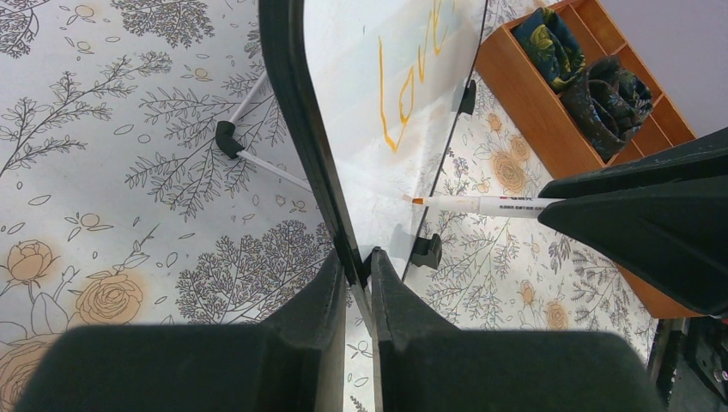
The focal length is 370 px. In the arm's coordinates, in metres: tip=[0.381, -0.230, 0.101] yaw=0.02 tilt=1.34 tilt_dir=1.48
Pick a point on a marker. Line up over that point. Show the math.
Marker: pixel (504, 206)
Going straight down, the gripper lands at: (294, 298)
Error right in the image: about 0.073 m
Error up in the image: about 0.033 m
Image right, in the arm's axes = (cos(yaw), sin(yaw)) = (cos(0.02), sin(0.02)) = (1.000, 0.020)
Image up, in the arm's axes = (-sin(yaw), cos(yaw)) = (-0.020, 1.000)
Move = error right * image right + error up * image up = 0.073 * (1.000, 0.020) + 0.033 * (-0.020, 1.000) = (0.072, 0.034) m
Goal = tip + move = (0.381, -0.230) + (0.072, 0.034) = (0.453, -0.196) m
Length of the move = sqrt(0.072^2 + 0.034^2) = 0.080 m
Lined up already (within 0.02 m)? 0.080 >= 0.02, so no
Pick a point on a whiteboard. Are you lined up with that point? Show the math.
Whiteboard: pixel (390, 47)
Going straight down, the gripper lands at: (294, 298)
Error right in the image: about -0.020 m (measured in the arm's xy plane; from this camera angle, the point appears right of the landing spot)
Error up in the image: about 0.044 m
Image right, in the arm's axes = (cos(yaw), sin(yaw)) = (cos(0.02), sin(0.02)) = (1.000, 0.020)
Image up, in the arm's axes = (-sin(yaw), cos(yaw)) = (-0.020, 1.000)
Move = error right * image right + error up * image up = -0.020 * (1.000, 0.020) + 0.044 * (-0.020, 1.000) = (-0.021, 0.044) m
Goal = tip + move = (0.381, -0.230) + (-0.021, 0.044) = (0.360, -0.186) m
Length of the move = sqrt((-0.021)^2 + 0.044^2) = 0.049 m
Lined up (within 0.02 m)? 0.049 >= 0.02, so no
